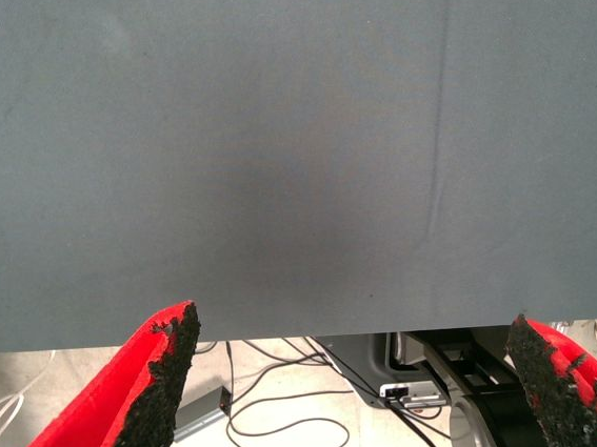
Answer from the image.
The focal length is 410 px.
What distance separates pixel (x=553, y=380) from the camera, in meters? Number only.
0.078
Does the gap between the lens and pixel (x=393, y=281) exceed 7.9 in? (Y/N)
Y.
